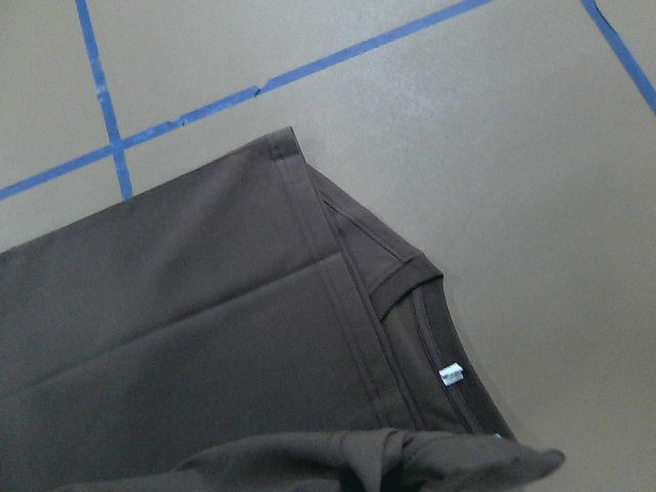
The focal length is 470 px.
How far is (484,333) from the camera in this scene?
314mm

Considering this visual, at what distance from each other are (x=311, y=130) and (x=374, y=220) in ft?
0.297

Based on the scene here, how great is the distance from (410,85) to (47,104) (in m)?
0.314

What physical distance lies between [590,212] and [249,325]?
249mm

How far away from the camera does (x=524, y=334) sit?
0.310 metres

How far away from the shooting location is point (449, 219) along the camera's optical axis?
1.110 feet

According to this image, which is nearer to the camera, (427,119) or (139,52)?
(427,119)

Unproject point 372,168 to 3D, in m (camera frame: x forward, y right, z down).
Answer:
(0.357, 0.033, -0.057)

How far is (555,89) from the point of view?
353 millimetres

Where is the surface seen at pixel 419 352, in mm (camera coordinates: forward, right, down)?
(315, 60, 72)

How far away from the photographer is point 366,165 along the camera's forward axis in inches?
14.09

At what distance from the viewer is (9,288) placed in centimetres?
37.0

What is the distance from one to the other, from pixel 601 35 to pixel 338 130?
212 millimetres

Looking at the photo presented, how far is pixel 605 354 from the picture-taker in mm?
300

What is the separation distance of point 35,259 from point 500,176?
36.3cm

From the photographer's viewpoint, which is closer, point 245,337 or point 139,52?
point 245,337

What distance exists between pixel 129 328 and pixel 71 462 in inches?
3.82

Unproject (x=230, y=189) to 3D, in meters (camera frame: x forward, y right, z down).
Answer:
(0.368, -0.077, -0.043)

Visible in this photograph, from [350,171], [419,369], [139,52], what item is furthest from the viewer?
[139,52]

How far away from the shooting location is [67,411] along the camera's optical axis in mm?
336

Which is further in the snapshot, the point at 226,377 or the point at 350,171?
the point at 350,171

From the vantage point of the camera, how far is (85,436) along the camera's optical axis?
32.9 cm

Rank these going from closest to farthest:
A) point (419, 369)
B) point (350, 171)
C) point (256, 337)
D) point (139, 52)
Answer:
point (419, 369), point (256, 337), point (350, 171), point (139, 52)
